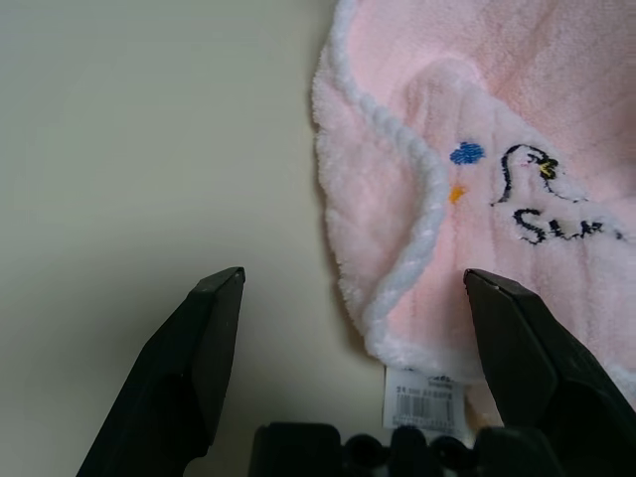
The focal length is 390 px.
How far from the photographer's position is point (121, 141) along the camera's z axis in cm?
14.1

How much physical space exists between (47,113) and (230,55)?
80mm

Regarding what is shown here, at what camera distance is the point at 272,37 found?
0.632ft

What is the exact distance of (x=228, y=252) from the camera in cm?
12.8

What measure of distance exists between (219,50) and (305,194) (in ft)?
0.282

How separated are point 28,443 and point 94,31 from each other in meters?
0.157

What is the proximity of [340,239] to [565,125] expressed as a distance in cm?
12.0

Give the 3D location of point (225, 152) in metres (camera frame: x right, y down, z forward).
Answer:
(-0.035, -0.036, 0.150)

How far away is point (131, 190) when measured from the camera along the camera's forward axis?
0.434 ft

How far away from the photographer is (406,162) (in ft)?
0.447

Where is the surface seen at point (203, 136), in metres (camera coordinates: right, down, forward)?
(-0.044, -0.043, 0.152)

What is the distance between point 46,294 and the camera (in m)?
0.110

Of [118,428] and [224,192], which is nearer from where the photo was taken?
[118,428]

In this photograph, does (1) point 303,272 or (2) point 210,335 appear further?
(1) point 303,272

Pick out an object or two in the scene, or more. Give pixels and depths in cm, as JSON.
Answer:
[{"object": "little white tag", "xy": [426, 402], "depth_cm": 11.9}]

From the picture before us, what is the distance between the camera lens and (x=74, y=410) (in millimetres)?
99

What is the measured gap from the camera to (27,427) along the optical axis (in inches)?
3.74

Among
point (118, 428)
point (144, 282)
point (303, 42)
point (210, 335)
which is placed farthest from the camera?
point (303, 42)
